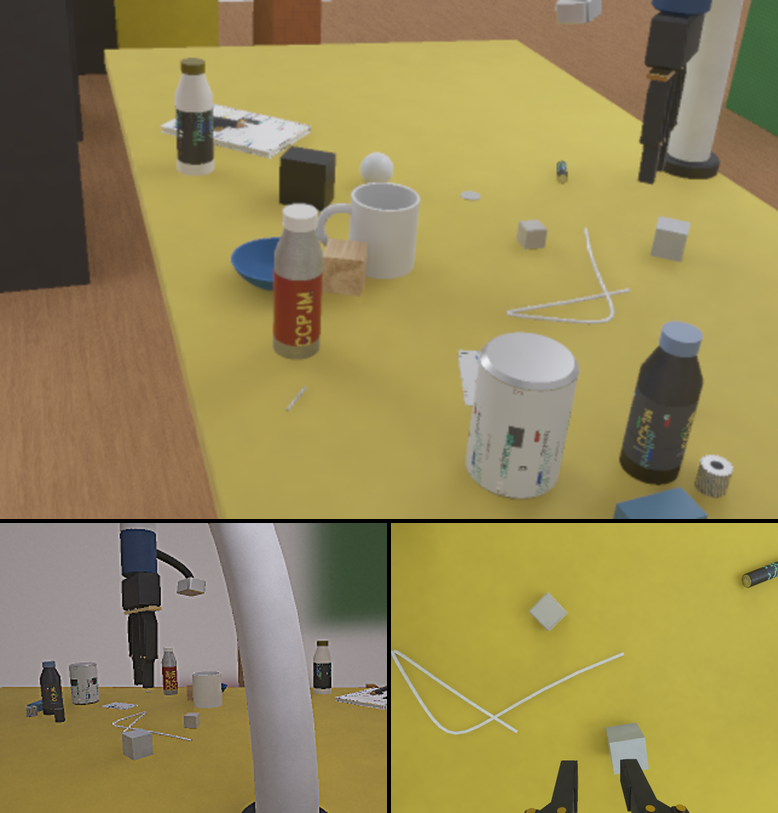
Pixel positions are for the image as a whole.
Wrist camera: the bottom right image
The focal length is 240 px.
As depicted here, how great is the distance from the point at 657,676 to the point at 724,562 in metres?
0.132

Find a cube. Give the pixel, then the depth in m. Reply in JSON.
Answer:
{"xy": [627, 745], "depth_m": 0.243}

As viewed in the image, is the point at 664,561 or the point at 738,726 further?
the point at 738,726

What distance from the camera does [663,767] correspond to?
28.8 cm

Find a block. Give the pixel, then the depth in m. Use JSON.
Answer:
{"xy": [548, 611], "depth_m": 0.226}

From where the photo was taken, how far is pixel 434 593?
245mm

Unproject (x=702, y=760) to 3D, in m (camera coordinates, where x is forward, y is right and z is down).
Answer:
(0.288, 0.140, 0.110)

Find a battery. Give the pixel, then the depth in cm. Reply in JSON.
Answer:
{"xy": [760, 575], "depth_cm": 23.4}

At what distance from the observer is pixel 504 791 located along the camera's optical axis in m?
0.290

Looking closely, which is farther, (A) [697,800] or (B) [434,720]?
(A) [697,800]

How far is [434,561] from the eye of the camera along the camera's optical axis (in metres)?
0.239

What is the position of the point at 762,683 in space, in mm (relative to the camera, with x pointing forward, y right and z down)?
(271, 198, 17)

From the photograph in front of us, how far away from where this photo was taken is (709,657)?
264 millimetres

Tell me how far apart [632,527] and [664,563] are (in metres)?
0.046

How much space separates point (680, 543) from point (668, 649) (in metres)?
0.106

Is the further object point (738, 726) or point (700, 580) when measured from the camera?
point (738, 726)

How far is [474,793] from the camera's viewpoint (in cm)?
29.0

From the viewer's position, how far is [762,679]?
0.270 meters

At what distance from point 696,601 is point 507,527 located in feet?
0.663

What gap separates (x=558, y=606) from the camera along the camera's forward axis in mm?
225
